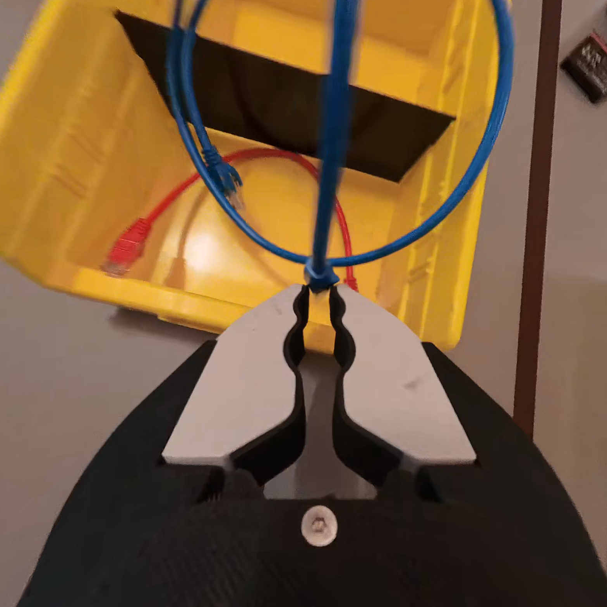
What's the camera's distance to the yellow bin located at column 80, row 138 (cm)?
It's roughly 16.8 centimetres from the lens.
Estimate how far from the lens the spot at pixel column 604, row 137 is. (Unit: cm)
Somewhere near 28.2 centimetres.
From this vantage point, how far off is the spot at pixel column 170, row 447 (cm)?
Its depth is about 6.6 centimetres.
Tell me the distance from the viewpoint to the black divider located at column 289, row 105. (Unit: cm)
20.4 centimetres, roughly.
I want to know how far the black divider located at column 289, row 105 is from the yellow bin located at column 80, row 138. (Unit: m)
They're about 0.119 metres apart.
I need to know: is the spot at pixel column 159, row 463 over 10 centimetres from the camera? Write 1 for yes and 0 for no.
0
